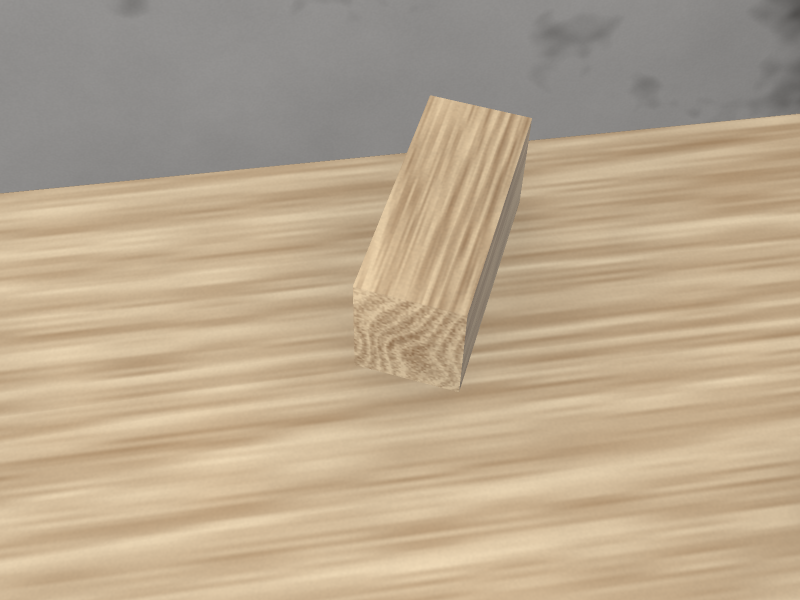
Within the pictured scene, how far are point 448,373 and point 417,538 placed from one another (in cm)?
3.6

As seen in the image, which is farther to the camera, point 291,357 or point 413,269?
point 291,357

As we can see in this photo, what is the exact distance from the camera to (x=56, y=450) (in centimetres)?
25.1

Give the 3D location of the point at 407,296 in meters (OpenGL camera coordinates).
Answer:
(0.001, 0.001, -0.241)

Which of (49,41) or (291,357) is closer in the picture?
(291,357)

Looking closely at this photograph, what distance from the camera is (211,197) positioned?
29.3 centimetres

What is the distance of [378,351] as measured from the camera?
258 millimetres

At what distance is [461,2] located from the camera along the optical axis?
1.094 ft

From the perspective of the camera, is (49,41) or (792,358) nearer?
(792,358)

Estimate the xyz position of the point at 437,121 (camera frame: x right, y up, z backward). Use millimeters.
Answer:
(8, 40, -269)

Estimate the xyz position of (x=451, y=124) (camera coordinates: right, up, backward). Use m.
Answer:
(0.011, 0.039, -0.269)

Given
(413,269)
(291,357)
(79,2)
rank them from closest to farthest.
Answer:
(413,269)
(291,357)
(79,2)

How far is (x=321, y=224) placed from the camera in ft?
0.946

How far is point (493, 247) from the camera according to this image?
10.10 inches

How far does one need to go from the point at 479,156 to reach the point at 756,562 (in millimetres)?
101

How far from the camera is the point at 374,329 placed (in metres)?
0.252

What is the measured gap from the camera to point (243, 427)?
0.255 m

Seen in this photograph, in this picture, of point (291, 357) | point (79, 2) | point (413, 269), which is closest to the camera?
point (413, 269)

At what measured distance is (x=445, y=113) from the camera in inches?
10.67

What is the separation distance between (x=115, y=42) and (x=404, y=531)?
163 millimetres

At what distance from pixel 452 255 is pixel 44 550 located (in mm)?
100

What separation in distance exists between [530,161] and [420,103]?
7.0 centimetres

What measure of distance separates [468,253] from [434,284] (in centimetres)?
1.1
